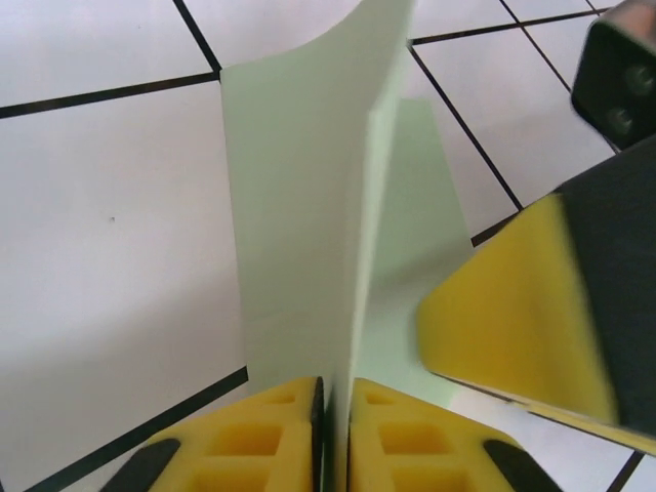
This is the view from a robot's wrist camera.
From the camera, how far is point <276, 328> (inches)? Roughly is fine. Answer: 5 in.
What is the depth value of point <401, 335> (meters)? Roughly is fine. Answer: 0.14 m.
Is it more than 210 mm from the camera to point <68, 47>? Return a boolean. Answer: False
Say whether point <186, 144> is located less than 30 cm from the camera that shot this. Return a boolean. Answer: True
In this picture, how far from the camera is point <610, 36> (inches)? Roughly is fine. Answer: 5 in.
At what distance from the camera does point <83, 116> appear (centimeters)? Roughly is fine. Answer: 13 cm.
